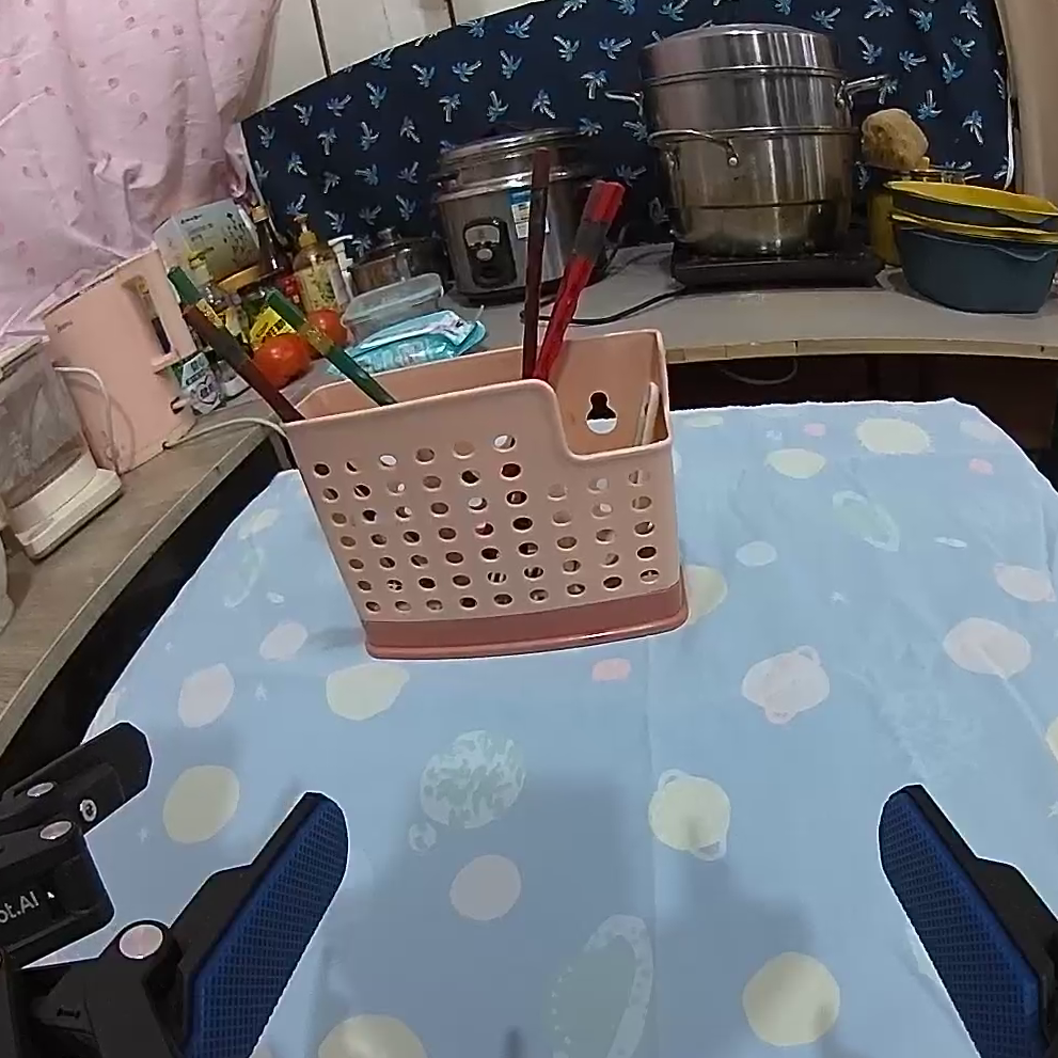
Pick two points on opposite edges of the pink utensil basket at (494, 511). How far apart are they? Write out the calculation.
Physical size ≈ 16.0 cm
Edges: (469, 355), (511, 652)
Size in the image = √((511 − 469)² + (652 − 355)²) = 300 px
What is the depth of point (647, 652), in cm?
33.7
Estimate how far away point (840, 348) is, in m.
0.610
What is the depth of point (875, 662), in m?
0.308
